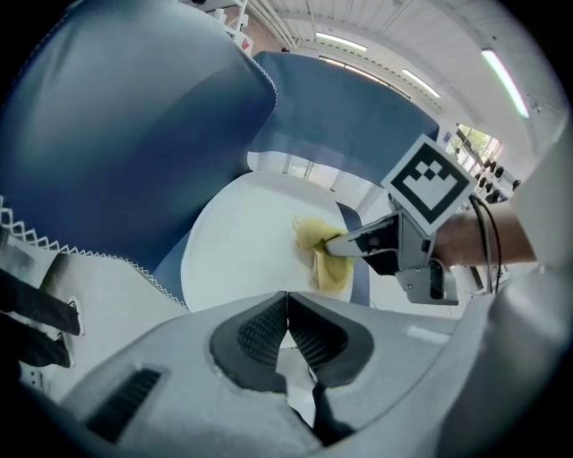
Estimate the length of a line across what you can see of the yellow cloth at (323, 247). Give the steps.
Physical size ≈ 12.2 cm
Endpoints: (317, 218), (333, 291)
Size in the image = √((333 - 317)² + (291 - 218)²) = 75 px
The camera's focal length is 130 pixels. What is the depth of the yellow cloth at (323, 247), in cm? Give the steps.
Distance from the camera = focal length × physical size / size in the image = 130 × 12.2 / 75 = 21.1 cm
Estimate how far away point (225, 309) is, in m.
0.072
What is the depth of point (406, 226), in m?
0.094
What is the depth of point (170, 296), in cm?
15.6
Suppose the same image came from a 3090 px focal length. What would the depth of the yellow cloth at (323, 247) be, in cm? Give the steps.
Distance from the camera = focal length × physical size / size in the image = 3090 × 12.2 / 75 = 502.6 cm
